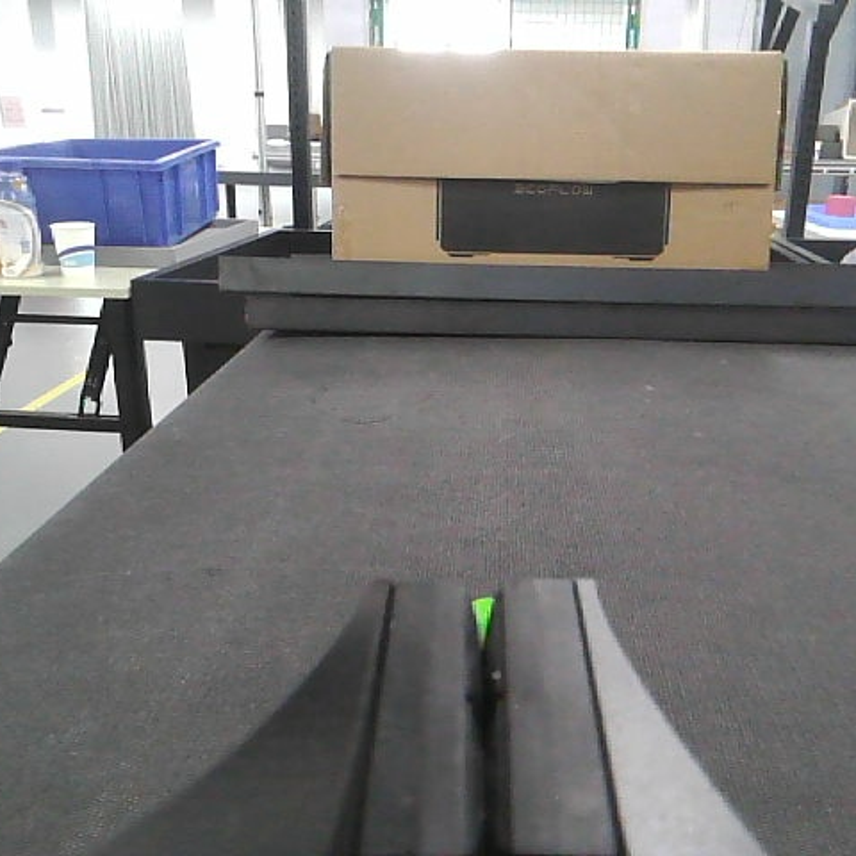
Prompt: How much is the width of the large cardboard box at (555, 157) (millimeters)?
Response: 221 millimeters

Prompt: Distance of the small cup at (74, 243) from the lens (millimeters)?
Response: 1665 millimeters

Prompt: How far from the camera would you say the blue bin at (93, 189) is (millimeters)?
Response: 1659 millimeters

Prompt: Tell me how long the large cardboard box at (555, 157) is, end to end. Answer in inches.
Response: 19.2 inches

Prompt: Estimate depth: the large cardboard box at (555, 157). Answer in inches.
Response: 36.6 inches

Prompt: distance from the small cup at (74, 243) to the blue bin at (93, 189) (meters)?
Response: 0.107 meters

